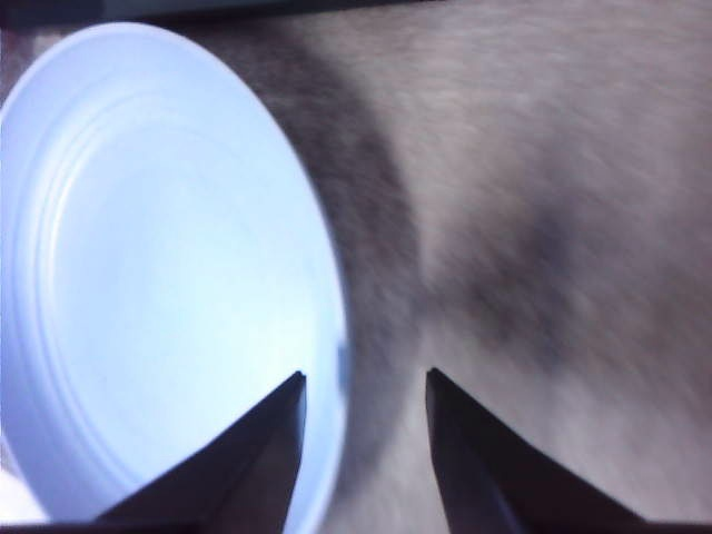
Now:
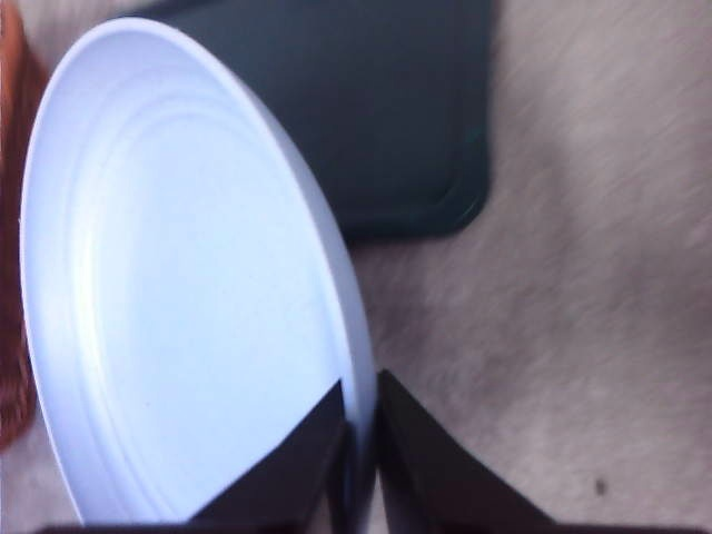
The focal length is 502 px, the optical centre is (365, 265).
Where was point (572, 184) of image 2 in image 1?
out of view
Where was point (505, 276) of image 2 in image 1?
[624, 60]
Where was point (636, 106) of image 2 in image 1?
out of view
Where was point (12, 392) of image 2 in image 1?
out of view
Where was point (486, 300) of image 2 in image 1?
[583, 102]
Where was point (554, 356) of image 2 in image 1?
[685, 198]
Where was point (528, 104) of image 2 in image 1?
out of view
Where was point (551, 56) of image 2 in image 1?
out of view
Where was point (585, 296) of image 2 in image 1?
out of view
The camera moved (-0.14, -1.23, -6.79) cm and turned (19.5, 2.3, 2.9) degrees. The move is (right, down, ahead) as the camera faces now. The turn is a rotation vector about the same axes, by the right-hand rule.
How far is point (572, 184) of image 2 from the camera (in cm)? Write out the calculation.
Same point in image 1: out of view, so can't triangulate
Estimated depth ≈ 19.1 cm
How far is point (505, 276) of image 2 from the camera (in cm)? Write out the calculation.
Same point in image 1: (624, 60)
Lens distortion: small
With the camera's turn undone = (624, 60) rotated by (-19.5, -2.3, -2.9) degrees = (575, 232)
Shift in x = 575 - 505 = 70 px
Pixels from centre = 575 - 365 = 210 px
Depth = (focal length × move right - pixels from centre × move ahead) / shift = (502 × (-0.14) - 210 × (-6.79)) / 70 = (-70.28 - (-1425.9)) / 70 = 1355.62 / 70 = 19.4 cm
